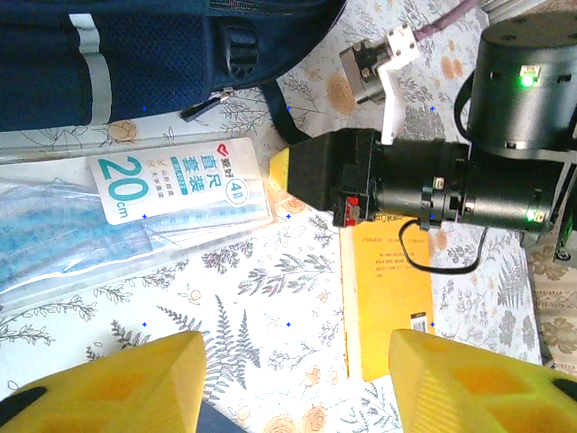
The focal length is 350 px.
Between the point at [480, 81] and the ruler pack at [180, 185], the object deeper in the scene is the ruler pack at [180, 185].
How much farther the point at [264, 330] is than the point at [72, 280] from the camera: 80mm.
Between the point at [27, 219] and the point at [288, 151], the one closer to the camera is the point at [27, 219].
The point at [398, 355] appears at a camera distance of 87mm.
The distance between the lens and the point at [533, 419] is 58mm.
